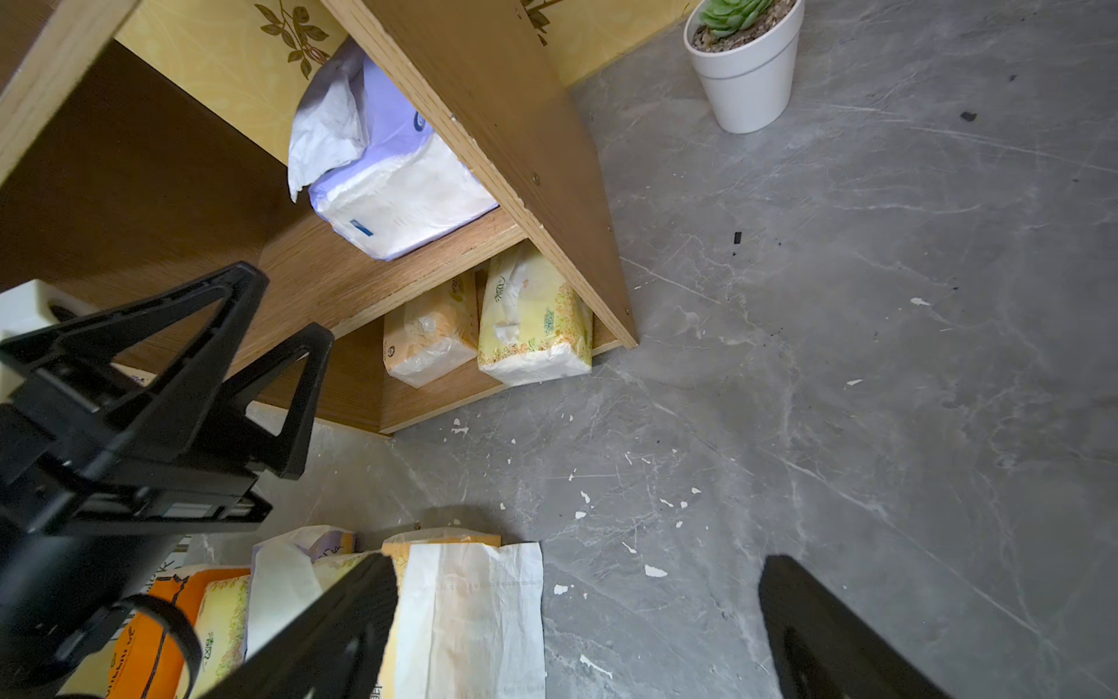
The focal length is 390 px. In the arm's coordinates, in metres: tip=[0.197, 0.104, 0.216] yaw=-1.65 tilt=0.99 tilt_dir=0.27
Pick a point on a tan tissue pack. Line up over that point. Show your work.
Tan tissue pack: at (428, 326)
Going straight down, the gripper lands at: (716, 561)
Error right in the image ≈ -0.227 m
Error up in the image ≈ 0.186 m
Image right, in the arm's axes = (cos(yaw), sin(yaw)) = (cos(-1.65), sin(-1.65)) = (-0.079, -0.997)
Image up, in the arm's axes = (-sin(yaw), cos(yaw)) = (0.997, -0.079)
Move = error right × image right + error up × image up = -0.227 × (-0.079, -0.997) + 0.186 × (0.997, -0.079) = (0.203, 0.212) m
Goal = tip + move = (0.197, 0.104) + (0.203, 0.212) = (0.400, 0.316) m
Distance to move = √(0.203² + 0.212²) = 0.294 m
Already lined up (within 0.02 m)? 0.294 ≥ 0.02, so no
